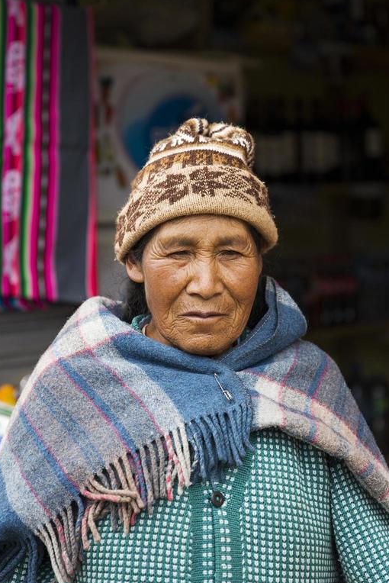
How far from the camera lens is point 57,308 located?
10.4 ft

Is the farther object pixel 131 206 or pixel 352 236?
pixel 352 236

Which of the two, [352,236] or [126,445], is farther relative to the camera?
[352,236]

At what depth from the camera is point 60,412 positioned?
1.61 metres

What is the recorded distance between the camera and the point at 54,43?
3.05m

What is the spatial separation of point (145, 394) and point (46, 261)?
157cm

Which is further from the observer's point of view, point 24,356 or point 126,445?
point 24,356

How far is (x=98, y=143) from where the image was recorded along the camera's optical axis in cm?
326

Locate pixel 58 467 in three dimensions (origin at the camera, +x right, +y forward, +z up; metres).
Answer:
(-0.22, 1.57, -0.28)

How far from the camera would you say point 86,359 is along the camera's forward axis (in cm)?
164

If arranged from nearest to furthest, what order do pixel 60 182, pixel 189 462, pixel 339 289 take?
pixel 189 462 < pixel 60 182 < pixel 339 289

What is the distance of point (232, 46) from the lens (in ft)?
13.0

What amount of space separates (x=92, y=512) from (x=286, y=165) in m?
2.87

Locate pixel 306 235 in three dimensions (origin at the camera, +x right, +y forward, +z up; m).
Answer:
(0.56, 4.91, 0.28)

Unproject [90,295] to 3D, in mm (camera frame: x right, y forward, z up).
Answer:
(-326, 3100, -13)

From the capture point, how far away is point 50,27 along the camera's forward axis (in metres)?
3.05

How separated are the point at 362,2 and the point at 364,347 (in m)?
1.73

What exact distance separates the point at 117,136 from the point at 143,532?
1.96m

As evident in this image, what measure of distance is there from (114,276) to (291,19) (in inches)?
111

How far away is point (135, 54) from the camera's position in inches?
130

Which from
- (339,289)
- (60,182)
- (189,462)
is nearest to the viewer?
(189,462)

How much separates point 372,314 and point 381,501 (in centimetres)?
300

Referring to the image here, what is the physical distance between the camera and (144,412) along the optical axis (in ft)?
5.13
